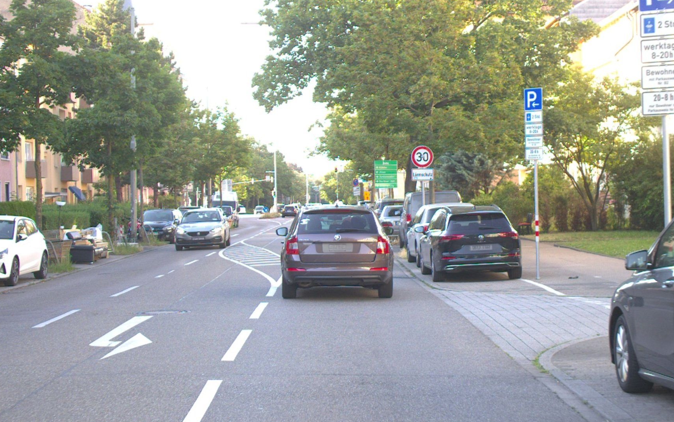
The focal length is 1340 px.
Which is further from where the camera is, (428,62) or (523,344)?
(428,62)

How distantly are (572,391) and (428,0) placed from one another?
106 feet

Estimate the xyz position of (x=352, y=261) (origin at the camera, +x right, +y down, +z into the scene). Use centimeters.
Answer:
(22, 74, 1966)

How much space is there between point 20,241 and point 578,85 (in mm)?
26830

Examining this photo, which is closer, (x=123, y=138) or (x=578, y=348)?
(x=578, y=348)

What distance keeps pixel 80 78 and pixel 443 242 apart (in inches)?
472

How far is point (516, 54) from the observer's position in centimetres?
4232

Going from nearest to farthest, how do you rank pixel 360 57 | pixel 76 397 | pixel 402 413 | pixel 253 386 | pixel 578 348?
1. pixel 402 413
2. pixel 76 397
3. pixel 253 386
4. pixel 578 348
5. pixel 360 57

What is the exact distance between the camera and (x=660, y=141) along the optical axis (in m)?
50.7

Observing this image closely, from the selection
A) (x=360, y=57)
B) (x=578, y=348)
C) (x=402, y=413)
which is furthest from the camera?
(x=360, y=57)

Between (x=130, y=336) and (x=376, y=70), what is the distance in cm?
2250

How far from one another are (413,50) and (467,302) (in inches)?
699

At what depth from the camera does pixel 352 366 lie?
12.6 metres

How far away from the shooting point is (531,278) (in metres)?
26.4

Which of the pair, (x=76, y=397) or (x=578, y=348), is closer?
(x=76, y=397)

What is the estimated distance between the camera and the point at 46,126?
32.9 metres

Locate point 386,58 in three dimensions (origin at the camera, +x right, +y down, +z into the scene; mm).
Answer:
(1417, -4310, 38240)

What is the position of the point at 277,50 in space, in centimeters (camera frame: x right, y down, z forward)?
(-198, -528, 4457)

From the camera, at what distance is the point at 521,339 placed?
1501 cm

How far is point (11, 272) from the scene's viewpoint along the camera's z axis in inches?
1097

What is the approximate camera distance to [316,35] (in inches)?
1776

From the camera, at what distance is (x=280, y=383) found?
1140cm

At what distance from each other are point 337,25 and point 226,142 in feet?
118
